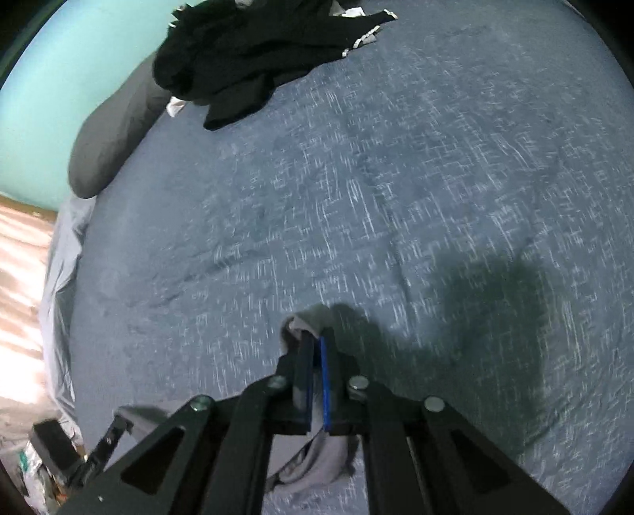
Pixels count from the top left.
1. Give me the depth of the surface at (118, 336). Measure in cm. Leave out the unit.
31.7
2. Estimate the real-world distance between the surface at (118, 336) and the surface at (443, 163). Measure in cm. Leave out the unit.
51.9
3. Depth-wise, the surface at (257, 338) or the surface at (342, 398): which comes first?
surface at (342, 398)
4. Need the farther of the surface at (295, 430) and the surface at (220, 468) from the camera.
surface at (295, 430)
